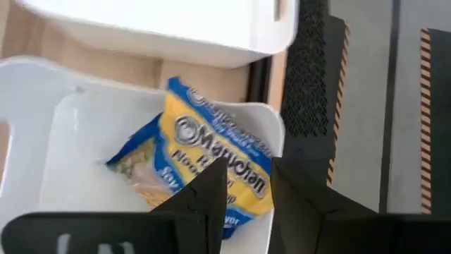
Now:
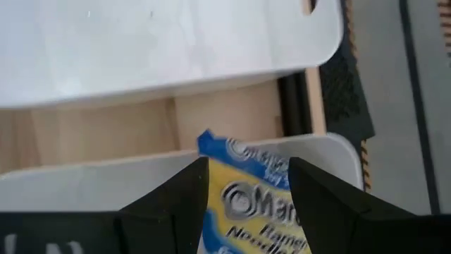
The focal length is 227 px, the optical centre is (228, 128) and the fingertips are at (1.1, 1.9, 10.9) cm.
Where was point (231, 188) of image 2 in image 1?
[183, 118]
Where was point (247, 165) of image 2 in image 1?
[200, 109]
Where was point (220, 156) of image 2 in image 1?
[182, 96]
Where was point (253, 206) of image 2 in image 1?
[196, 136]
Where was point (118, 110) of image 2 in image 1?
[115, 54]
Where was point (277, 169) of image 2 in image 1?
[223, 123]
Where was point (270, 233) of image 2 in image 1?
[204, 163]
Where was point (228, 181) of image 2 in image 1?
[182, 113]
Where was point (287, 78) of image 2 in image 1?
[257, 67]
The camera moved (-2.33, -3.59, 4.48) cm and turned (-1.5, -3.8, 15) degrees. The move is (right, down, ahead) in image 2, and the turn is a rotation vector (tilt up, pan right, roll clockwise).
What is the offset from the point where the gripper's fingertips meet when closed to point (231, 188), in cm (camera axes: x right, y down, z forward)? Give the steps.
Match in image 1: (183, 118)
Lens distortion: small
With the camera's turn undone = (183, 118) rotated by (1.5, 3.8, -15) degrees = (196, 122)
Parallax in y = 122 − 188 = -66 px
Pixels from centre = 122 − 128 = -6 px
Depth = (focal length × move down − pixels from centre × move ahead) / parallax = (227 × (-3.59) − (-6) × 4.48) / (-66) = (-814.93 − (-26.88)) / (-66) = -788.05 / (-66) = 11.9 cm
Right of the camera = (x − centre x) × depth / focal length = (231 − 228) × 11.9 / 227 = 0.2 cm
Down from the camera = (y − centre y) × depth / focal length = (188 − 128) × 11.9 / 227 = 3.1 cm
From the fingertips = (right, down, depth) − fingertips = (0.2, 3.1, 11.9) − (1.1, 1.9, 10.9) = (-0.9, 1.2, 1.0) cm
Between the fingers? maybe
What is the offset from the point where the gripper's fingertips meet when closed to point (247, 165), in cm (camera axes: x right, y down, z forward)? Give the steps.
Match in image 1: (200, 109)
Lens distortion: small
With the camera's turn undone = (200, 109) rotated by (1.5, 3.8, -15) degrees = (210, 109)
Parallax in y = 109 − 165 = -56 px
Pixels from centre = 109 − 128 = -19 px
Depth = (focal length × move down − pixels from centre × move ahead) / parallax = (227 × (-3.59) − (-19) × 4.48) / (-56) = (-814.93 − (-85.12)) / (-56) = -729.81 / (-56) = 13.0 cm
Right of the camera = (x − centre x) × depth / focal length = (247 − 228) × 13.0 / 227 = 1.1 cm
Down from the camera = (y − centre y) × depth / focal length = (165 − 128) × 13.0 / 227 = 2.1 cm
From the fingertips = (right, down, depth) − fingertips = (1.1, 2.1, 13.0) − (1.1, 1.9, 10.9) = (0.0, 0.2, 2.1) cm
Between the fingers? no
